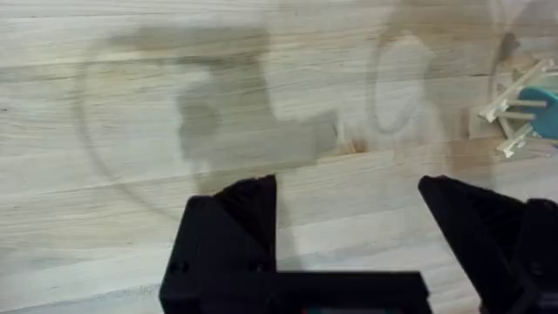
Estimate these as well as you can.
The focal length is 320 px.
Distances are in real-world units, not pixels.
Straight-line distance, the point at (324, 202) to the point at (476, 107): 26.0 cm.
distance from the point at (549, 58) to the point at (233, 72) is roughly 45.7 cm
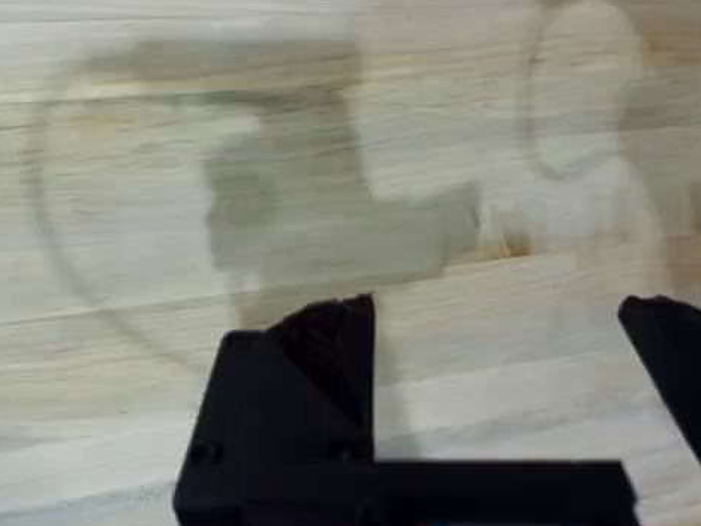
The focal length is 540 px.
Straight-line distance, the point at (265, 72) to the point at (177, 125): 6.8 cm.
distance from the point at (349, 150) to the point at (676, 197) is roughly 27.7 cm
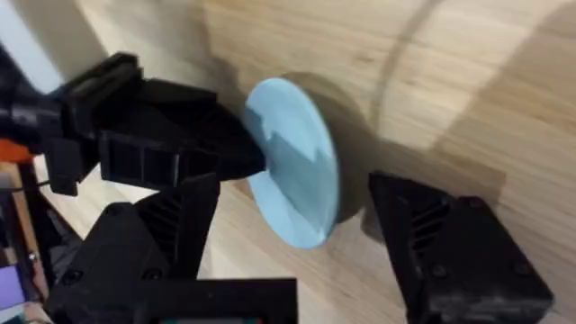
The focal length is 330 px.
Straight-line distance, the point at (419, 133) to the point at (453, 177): 2.9 cm.
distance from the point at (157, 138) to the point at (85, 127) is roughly 3.7 cm
